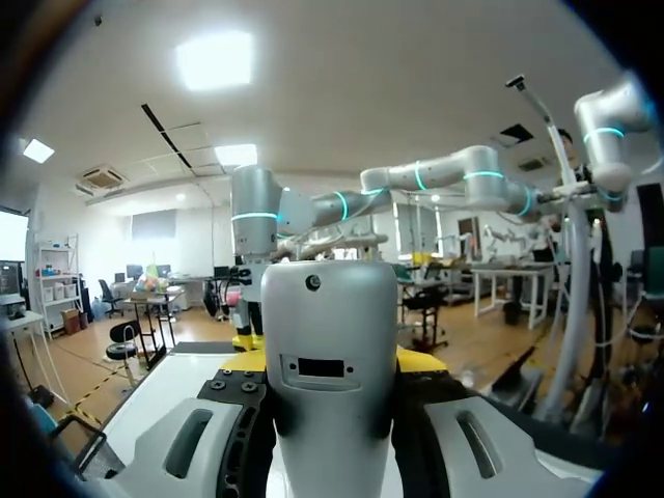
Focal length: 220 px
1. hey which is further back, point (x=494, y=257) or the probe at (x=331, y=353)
Point (x=494, y=257) is farther.
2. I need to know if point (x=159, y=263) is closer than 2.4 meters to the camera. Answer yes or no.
No.
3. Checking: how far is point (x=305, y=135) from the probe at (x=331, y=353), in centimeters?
About 303.2 centimeters.
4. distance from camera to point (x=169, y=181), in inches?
The depth is 118.4 inches.
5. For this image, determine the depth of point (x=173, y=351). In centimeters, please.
48.7 centimeters or so.
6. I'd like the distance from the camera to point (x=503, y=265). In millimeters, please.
Approximately 2735 millimeters.
